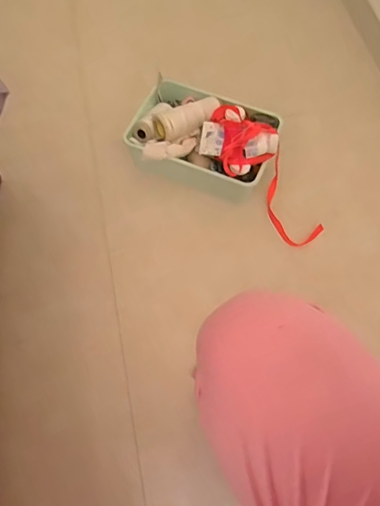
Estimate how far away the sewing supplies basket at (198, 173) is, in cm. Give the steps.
Edges: (133, 117), (269, 165)
Actual size ~ 32.1 cm
Size in pixels = sqrt((269 - 133)**2 + (165 - 117)**2) = 144 px
Focal length ~ 440 px
Depth = focal length * actual size / size in pixels = 440 * 32.1 / 144 = 98.1 cm
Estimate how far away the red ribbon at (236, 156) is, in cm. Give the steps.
Edges: (227, 104), (297, 247)
Actual size ~ 34.1 cm
Size in pixels = sqrt((297 - 227)**2 + (247 - 104)**2) = 159 px
Depth = focal length * actual size / size in pixels = 440 * 34.1 / 159 = 94.4 cm
